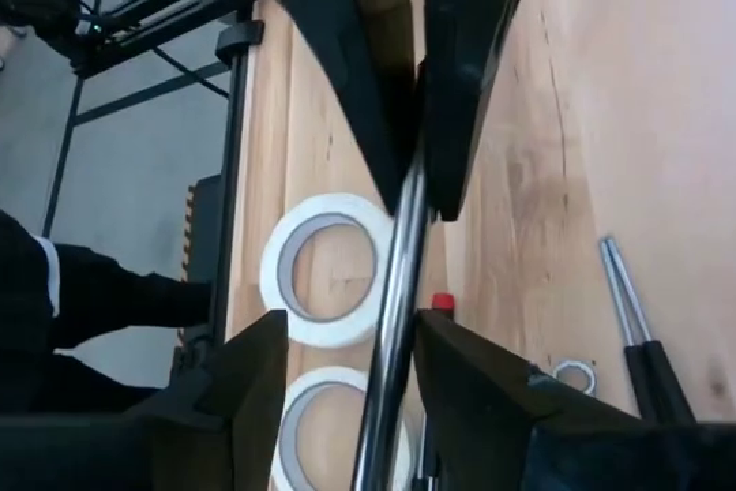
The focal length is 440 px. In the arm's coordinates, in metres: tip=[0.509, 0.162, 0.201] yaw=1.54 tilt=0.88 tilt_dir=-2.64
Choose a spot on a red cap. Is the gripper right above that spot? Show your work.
Red cap: at (442, 299)
Going straight down, the gripper lands at: (495, 376)
Gap right in the image: about -0.023 m
Gap up in the image: about 0.047 m
Image right, in the arm's axes = (cos(yaw), sin(yaw)) = (cos(1.54), sin(1.54)) = (0.031, 1.000)
Image up, in the arm's axes = (-sin(yaw), cos(yaw)) = (-1.000, 0.031)
Move = gap right * image right + gap up * image up = -0.023 * (0.031, 1.000) + 0.047 * (-1.000, 0.031) = (-0.048, -0.022) m
Target = tip + move = (0.509, 0.162) + (-0.048, -0.022) = (0.461, 0.140) m
Distance to move = sqrt((-0.048)^2 + (-0.022)^2) = 0.053 m
Lined up (within 0.02 m)? 0.053 >= 0.02, so no
